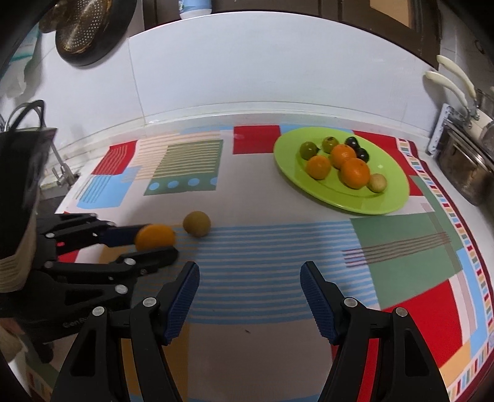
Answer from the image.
Would the green plate at <330, 190> mostly fit inside a crop of the image's left half? no
Which way should the green plate at <330, 190> slide to get farther from the centre of the photo, right or left? right
Say the yellow fruit at <153, 236> is blown leftward. Does it drift toward the edge or the middle of the image? the edge
